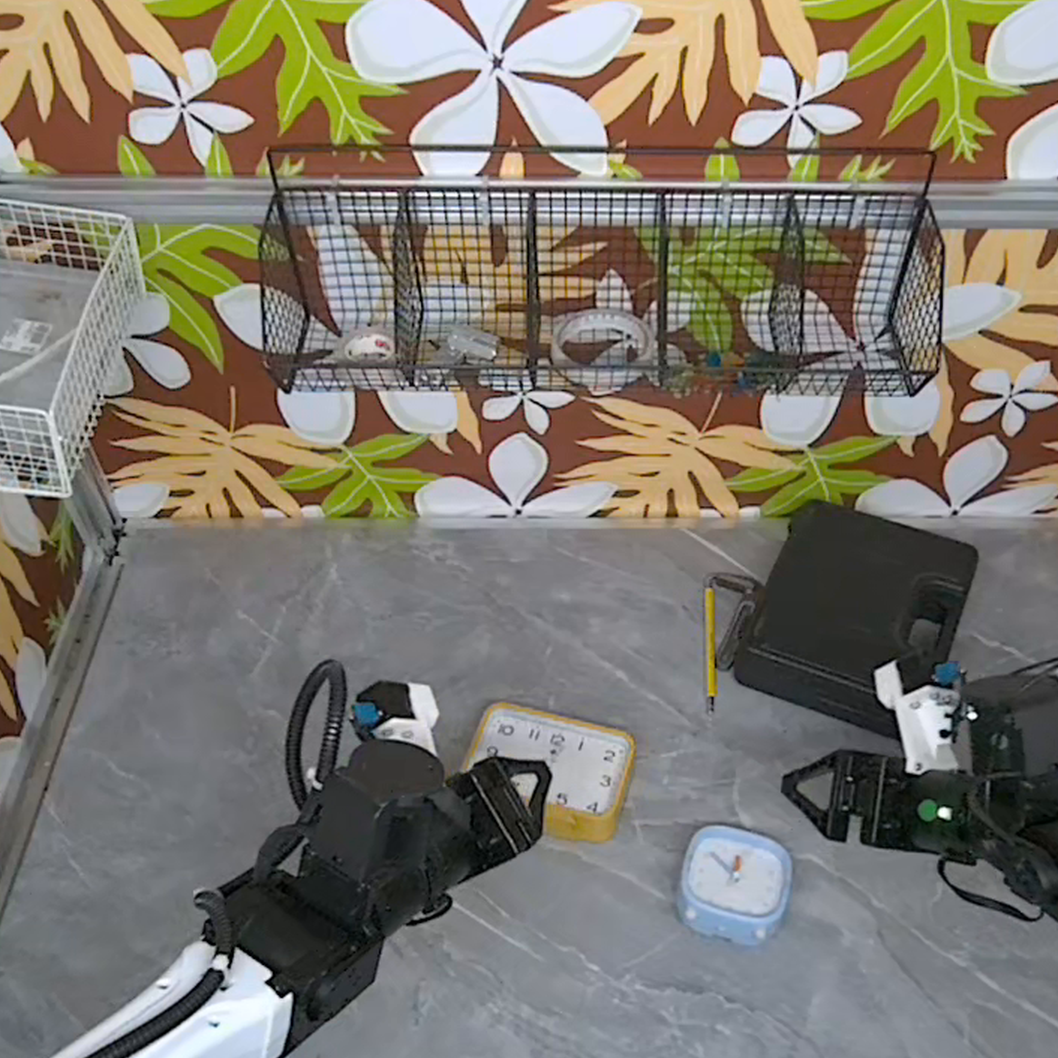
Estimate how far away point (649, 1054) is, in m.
0.87
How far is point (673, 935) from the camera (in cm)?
93.3
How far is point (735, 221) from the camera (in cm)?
95.0
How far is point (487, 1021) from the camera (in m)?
0.88
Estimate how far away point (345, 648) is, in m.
1.13
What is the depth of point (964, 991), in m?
0.90
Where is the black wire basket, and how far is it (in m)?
(733, 273), 0.982 m
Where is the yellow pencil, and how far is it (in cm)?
(712, 610), 115.0 cm
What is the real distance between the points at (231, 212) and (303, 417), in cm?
26.8
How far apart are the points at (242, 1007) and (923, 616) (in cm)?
79.2
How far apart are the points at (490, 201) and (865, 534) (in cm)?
51.6
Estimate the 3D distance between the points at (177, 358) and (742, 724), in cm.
66.9
